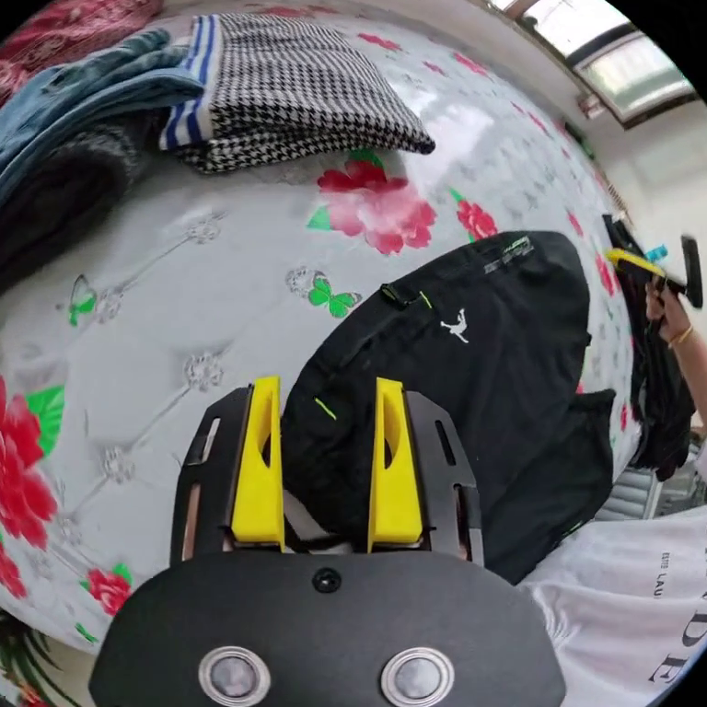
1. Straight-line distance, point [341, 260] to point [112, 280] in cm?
22.2 centimeters
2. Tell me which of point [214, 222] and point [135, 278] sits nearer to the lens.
Point [135, 278]
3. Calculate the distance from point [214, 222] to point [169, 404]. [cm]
17.4 centimeters
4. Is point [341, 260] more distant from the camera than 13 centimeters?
Yes
